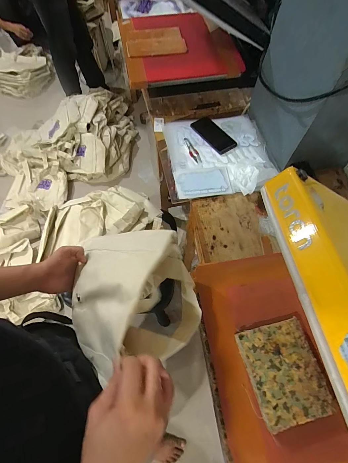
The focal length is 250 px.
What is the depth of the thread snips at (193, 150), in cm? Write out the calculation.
Opposite edges: (184, 137), (199, 163)
True span parallel to the image plane ≈ 9.6 cm
Span in the image = √((199 - 184)² + (163 - 137)²) = 30 px
Depth = focal length · true span / span in the image = 250 · 9.6 / 30 = 80.0 cm
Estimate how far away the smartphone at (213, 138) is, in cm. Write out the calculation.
Opposite edges: (197, 120), (229, 151)
True span parallel to the image plane ≈ 14.7 cm
Span in the image = √((229 - 197)² + (151 - 120)²) = 45 px
Depth = focal length · true span / span in the image = 250 · 14.7 / 45 = 81.7 cm
